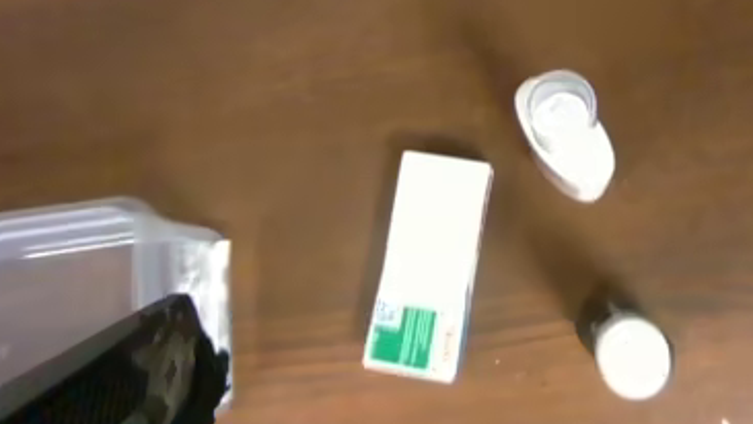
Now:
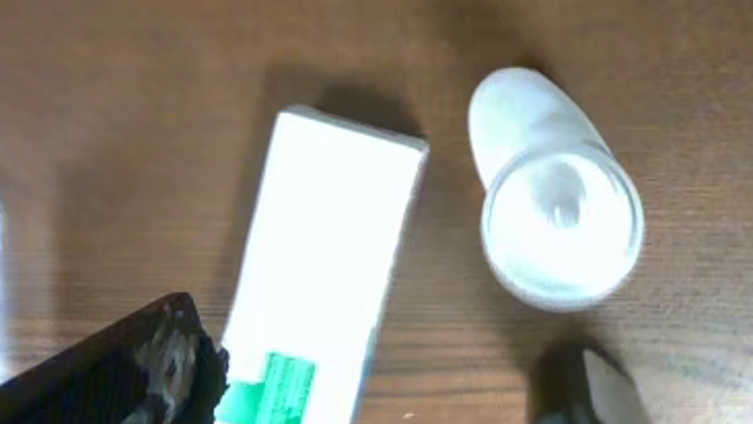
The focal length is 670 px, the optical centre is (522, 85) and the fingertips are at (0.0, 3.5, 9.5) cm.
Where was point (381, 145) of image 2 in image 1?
[464, 165]
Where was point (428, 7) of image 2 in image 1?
[485, 84]
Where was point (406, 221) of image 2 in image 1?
[484, 214]
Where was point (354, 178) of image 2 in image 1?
[450, 186]
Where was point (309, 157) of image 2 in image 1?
[422, 179]
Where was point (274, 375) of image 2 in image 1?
[409, 323]
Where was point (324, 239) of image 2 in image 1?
[434, 227]
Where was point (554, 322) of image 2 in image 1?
[590, 282]
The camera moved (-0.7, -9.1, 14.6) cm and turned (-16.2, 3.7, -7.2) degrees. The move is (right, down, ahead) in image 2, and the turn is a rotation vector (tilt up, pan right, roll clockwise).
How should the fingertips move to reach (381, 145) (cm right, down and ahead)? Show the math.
In image 1: (464, 165)
Lens distortion: small
Without the rotation = (464, 165) rotated by (16.2, -3.7, 7.2) degrees = (422, -36)
Parallax in y = -36 - 145 = -181 px
Pixels from centre = -36 - 85 = -121 px
Depth = (focal length · move down - pixels from centre · move ahead) / parallax = (670 · (-9.1) - (-121) · 14.6) / (-181) = (-6097 - (-1766.6)) / (-181) = -4330.4 / (-181) = 23.9 cm
Right of the camera = (x - centre x) · depth / focal length = (381 - 522) · 23.9 / 670 = -5.0 cm
Down from the camera = (y - centre y) · depth / focal length = (145 - 85) · 23.9 / 670 = 2.1 cm
Offset = (right, down, depth) - fingertips = (-5.0, 2.1, 23.9) - (0.0, 3.5, 9.5) = (-5.0, -1.4, 14.4) cm
Between the fingers? no
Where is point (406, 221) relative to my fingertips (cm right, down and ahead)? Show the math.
In image 1: (484, 214)
Lens distortion: small
Without the rotation = (484, 214) rotated by (16.2, -3.7, 7.2) degrees = (437, 15)
Parallax in y = 15 - 221 = -206 px
Pixels from centre = 15 - 85 = -70 px
Depth = (focal length · move down - pixels from centre · move ahead) / parallax = (670 · (-9.1) - (-70) · 14.6) / (-206) = (-6097 - (-1022)) / (-206) = -5075 / (-206) = 24.6 cm
Right of the camera = (x - centre x) · depth / focal length = (406 - 522) · 24.6 / 670 = -4.3 cm
Down from the camera = (y - centre y) · depth / focal length = (221 - 85) · 24.6 / 670 = 5.0 cm
Offset = (right, down, depth) - fingertips = (-4.3, 5.0, 24.6) - (0.0, 3.5, 9.5) = (-4.3, 1.5, 15.1) cm
Between the fingers? no
